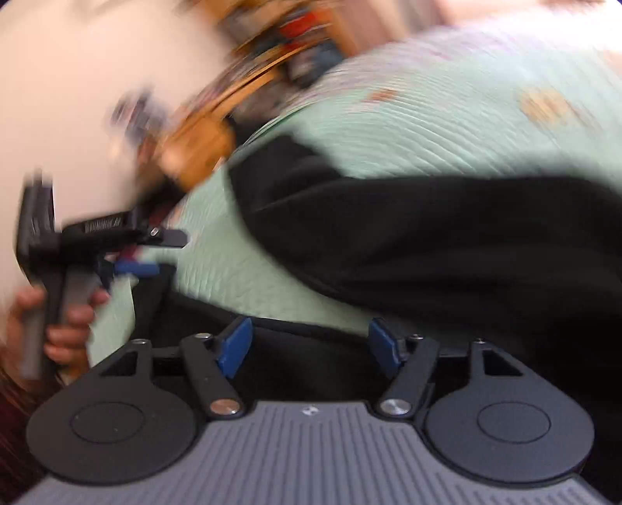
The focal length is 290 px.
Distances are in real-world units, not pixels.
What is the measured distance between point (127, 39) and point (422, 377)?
257.5 centimetres

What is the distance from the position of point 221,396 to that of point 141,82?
2.33m

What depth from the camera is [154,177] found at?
4.668 ft

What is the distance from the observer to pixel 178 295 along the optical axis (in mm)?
431

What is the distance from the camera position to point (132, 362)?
0.244ft

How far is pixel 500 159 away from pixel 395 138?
0.599ft

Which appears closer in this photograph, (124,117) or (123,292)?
(123,292)

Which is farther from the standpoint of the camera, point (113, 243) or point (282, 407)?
point (113, 243)

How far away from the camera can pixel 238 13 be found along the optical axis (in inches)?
67.79

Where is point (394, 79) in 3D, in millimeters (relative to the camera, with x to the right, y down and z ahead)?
(214, -444, 636)

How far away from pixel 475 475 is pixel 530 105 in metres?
0.42

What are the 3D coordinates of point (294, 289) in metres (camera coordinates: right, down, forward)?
(-0.017, 0.037, 0.287)

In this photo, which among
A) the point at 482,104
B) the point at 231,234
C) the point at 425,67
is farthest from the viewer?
the point at 425,67

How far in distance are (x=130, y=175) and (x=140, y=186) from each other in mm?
110

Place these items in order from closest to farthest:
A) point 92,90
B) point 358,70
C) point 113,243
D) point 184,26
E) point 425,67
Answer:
point 113,243 → point 425,67 → point 358,70 → point 92,90 → point 184,26

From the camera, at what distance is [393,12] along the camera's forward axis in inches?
58.44

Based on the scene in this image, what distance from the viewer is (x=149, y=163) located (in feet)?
4.38

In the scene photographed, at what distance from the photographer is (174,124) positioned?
177.2 centimetres

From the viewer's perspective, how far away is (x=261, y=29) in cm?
176.7

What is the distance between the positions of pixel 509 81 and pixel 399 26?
182.6 cm

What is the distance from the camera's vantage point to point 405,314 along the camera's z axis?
194mm

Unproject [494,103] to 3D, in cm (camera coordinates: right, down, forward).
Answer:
(26.3, -21.3, 31.8)
